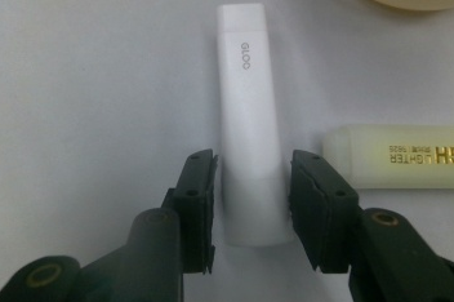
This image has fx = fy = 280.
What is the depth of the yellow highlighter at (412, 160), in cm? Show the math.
Real size ≈ 2.4 cm
Edges: (412, 125), (412, 187)
Apparent size = 187 - 125 = 62 px
Depth = focal length · real size / apparent size = 280 · 2.4 / 62 = 10.8 cm
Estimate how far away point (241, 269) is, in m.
0.112
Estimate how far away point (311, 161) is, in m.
0.083
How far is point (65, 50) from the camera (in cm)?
12.3
